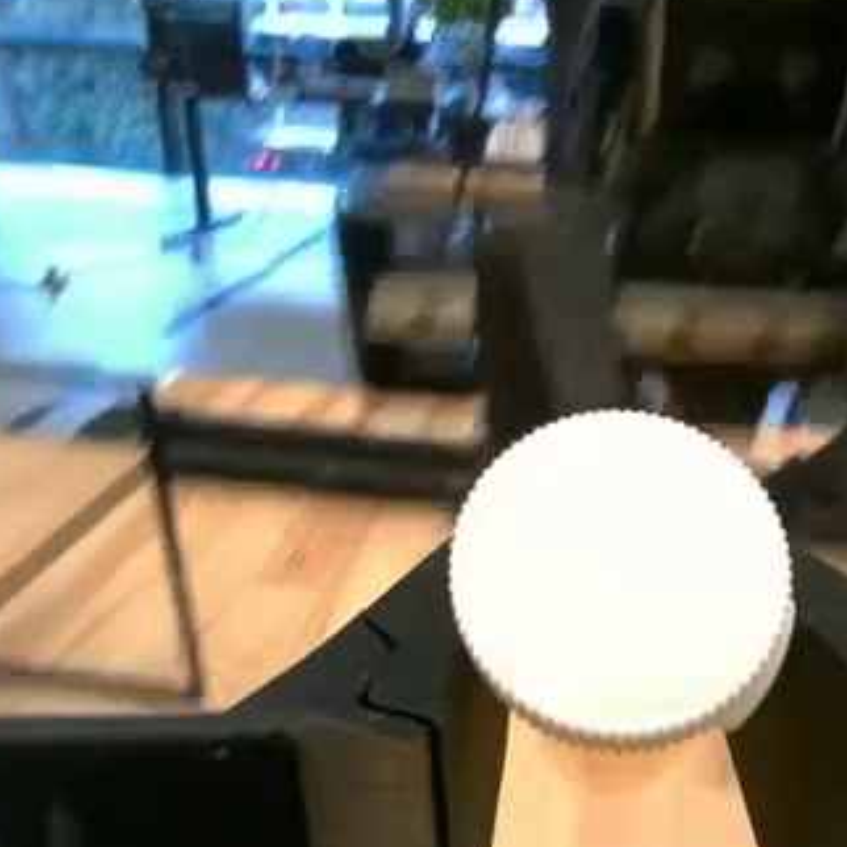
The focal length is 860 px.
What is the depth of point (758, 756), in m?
0.083
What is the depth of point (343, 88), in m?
3.696
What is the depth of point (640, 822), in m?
0.382
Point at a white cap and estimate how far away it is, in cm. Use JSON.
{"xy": [624, 606], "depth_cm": 6.0}
